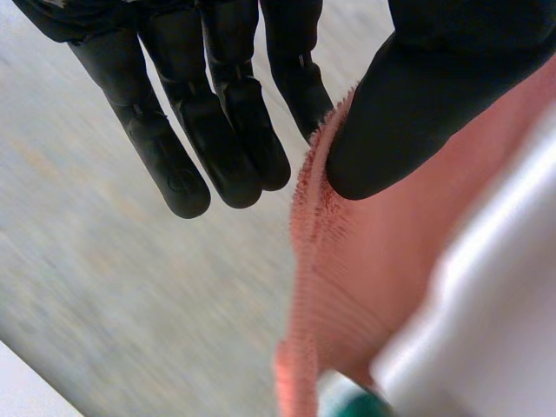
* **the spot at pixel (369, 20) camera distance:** 58.7cm
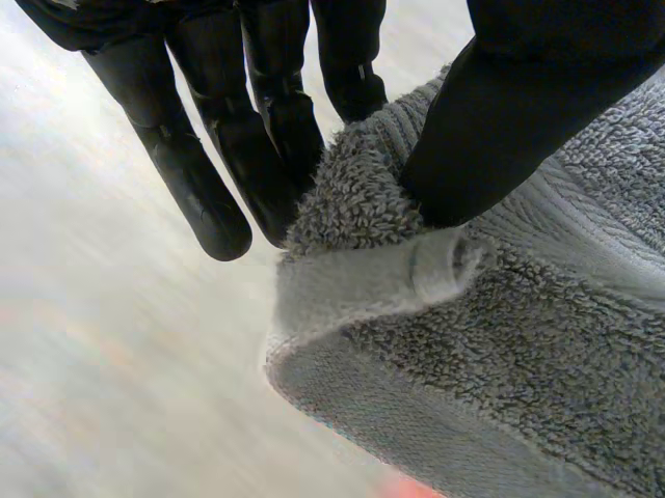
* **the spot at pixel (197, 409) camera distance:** 50.4cm
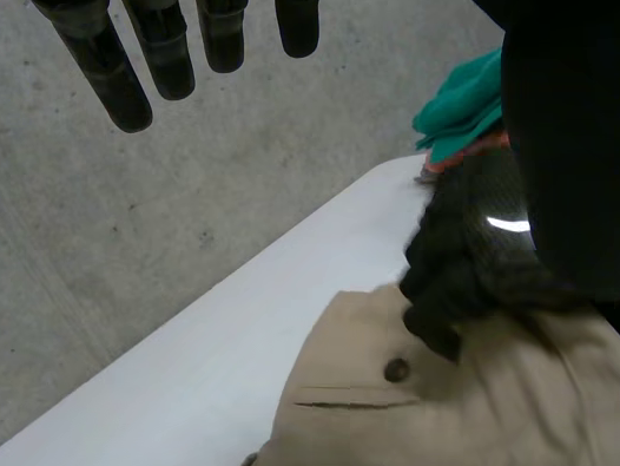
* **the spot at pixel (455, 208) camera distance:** 21.8cm
